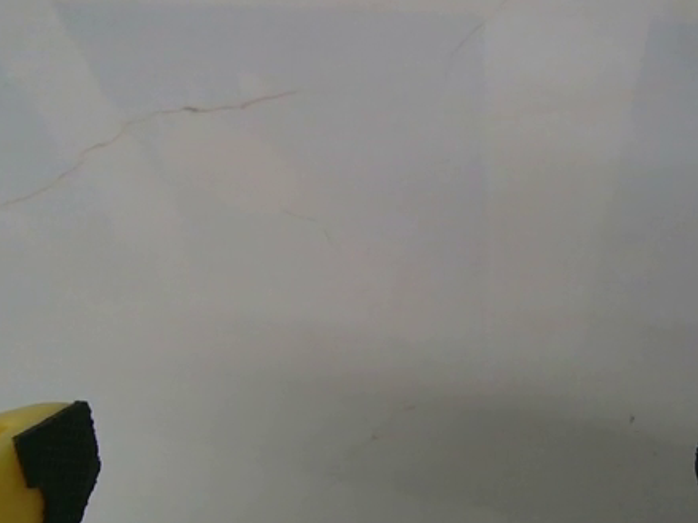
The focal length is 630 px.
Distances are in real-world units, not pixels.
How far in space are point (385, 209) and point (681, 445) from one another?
0.112 meters

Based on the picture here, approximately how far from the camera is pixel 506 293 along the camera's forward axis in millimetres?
185

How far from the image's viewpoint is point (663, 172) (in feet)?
0.659

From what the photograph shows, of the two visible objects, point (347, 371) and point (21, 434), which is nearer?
point (21, 434)

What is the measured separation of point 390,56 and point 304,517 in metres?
0.184

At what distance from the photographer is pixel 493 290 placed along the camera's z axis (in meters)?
0.186

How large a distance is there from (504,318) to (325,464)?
0.064 metres

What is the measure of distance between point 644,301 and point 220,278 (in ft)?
0.429

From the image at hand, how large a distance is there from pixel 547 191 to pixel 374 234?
0.060 meters

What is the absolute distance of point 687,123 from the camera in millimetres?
212

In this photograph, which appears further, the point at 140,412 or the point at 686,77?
the point at 686,77

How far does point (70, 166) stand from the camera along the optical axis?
9.97 inches

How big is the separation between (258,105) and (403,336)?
12.5 cm

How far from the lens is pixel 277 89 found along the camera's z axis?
0.260 metres

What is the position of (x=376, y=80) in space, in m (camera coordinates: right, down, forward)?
(0.011, -0.075, 0.254)

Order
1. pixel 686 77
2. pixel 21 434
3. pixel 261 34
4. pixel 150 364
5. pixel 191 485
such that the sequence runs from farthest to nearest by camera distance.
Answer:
pixel 261 34 > pixel 686 77 > pixel 150 364 > pixel 191 485 > pixel 21 434

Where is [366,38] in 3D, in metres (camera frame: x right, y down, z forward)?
(0.008, -0.099, 0.272)

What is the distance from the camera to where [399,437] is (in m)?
0.166

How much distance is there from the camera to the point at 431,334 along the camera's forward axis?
182mm

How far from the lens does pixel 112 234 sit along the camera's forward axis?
22.7cm

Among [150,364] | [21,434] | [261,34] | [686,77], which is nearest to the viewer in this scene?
[21,434]

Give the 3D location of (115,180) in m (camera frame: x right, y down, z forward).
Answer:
(-0.090, -0.031, 0.244)

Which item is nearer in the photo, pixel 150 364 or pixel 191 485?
pixel 191 485
